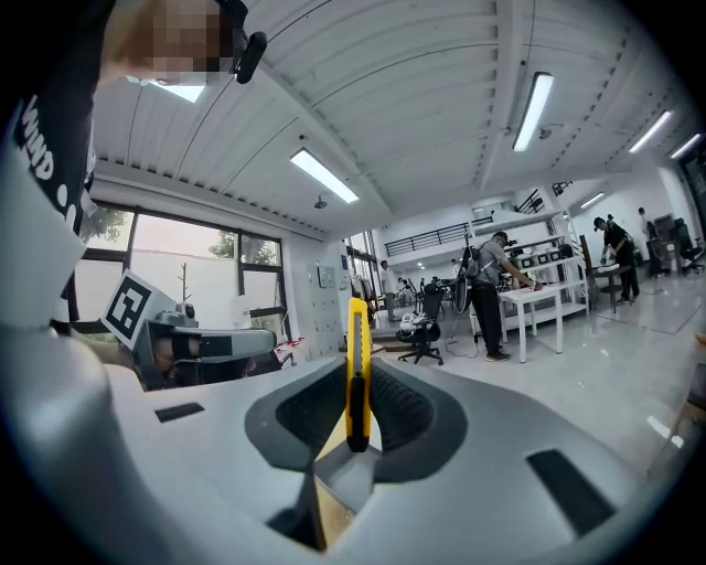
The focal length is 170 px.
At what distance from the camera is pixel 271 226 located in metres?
3.091

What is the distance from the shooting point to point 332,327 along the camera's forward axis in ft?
11.259

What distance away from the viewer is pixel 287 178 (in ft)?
7.146

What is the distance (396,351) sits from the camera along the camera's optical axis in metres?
2.804

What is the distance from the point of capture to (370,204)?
3.338 metres

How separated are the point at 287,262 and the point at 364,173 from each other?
2370 mm

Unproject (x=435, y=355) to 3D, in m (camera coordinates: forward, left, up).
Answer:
(2.086, -1.126, -1.089)

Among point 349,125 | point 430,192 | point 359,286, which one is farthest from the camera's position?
point 359,286

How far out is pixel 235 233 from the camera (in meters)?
2.673

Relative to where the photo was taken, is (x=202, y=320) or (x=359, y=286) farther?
(x=359, y=286)

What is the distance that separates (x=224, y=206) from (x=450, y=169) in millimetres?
3811

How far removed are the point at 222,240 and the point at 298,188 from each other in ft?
5.386

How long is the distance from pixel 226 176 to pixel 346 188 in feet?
5.663

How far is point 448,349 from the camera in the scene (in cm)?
239.5

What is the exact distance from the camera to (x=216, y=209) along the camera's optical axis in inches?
83.18

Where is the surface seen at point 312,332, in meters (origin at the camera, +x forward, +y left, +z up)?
(3.019, 0.796, -1.031)

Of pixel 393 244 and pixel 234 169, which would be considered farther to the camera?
pixel 393 244
